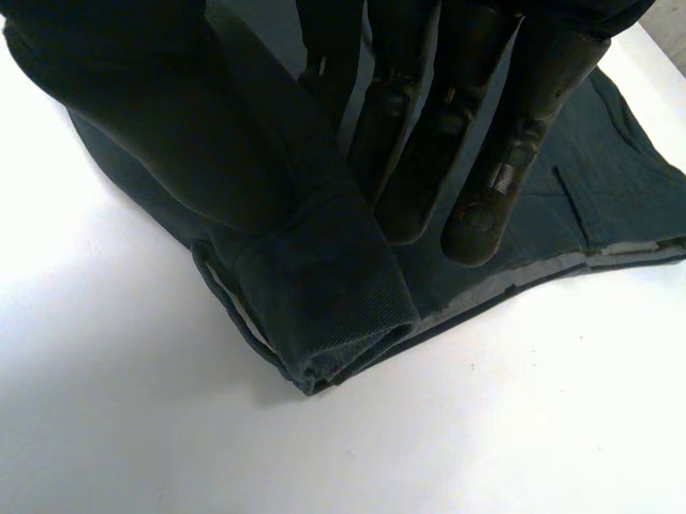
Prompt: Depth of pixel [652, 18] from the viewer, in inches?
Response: 24.0 inches

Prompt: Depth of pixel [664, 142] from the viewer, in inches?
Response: 19.2 inches

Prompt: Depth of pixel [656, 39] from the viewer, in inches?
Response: 24.0 inches

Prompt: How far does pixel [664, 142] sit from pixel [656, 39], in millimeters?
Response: 235 millimeters

